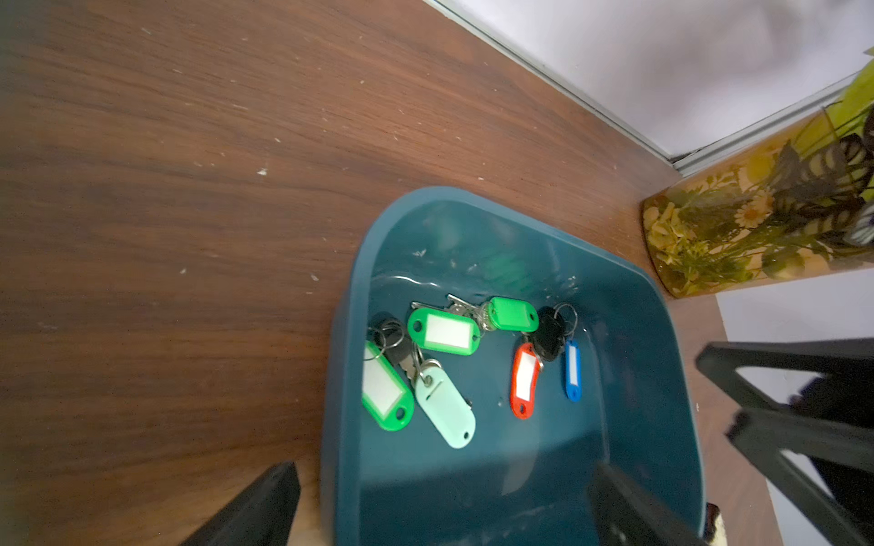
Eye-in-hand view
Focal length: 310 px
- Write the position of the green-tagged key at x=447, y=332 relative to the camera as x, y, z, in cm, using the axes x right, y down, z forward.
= [0.6, 2.1, 18.2]
